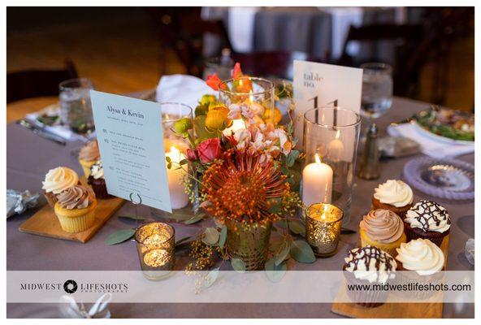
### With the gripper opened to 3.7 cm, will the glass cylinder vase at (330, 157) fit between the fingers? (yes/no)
no

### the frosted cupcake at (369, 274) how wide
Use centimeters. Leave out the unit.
7.1

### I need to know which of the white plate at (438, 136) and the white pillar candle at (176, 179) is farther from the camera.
white plate

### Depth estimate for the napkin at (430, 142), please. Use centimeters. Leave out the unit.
149.4

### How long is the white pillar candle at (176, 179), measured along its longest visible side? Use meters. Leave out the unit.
0.103

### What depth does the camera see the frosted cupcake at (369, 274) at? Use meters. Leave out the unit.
1.003

